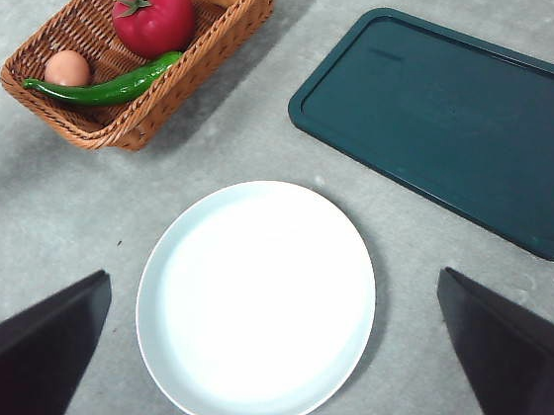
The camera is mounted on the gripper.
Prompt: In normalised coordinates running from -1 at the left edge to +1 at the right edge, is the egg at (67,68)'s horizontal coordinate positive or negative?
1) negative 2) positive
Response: 1

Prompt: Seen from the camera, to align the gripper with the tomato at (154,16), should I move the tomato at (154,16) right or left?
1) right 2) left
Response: 1

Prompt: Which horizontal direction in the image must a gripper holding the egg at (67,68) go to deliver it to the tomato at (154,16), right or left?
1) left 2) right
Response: 2

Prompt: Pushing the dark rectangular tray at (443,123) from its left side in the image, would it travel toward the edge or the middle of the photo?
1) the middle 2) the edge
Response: 2

